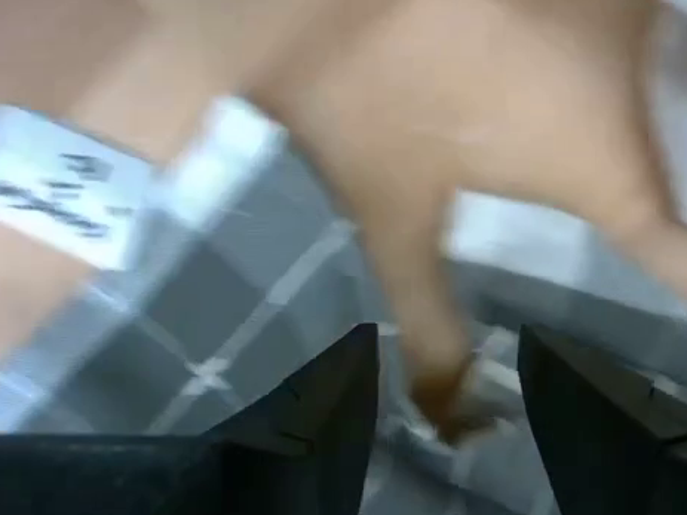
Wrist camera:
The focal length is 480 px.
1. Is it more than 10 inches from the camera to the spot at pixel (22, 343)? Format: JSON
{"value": false}
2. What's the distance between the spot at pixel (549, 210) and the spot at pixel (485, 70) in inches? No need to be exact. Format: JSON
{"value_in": 2}
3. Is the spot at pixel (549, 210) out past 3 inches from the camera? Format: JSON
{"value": true}
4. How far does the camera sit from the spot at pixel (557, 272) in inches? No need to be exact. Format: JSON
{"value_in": 6}
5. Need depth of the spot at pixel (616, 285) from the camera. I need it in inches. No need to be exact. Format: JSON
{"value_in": 6}
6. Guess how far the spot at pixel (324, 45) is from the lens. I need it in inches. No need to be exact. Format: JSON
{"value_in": 5}
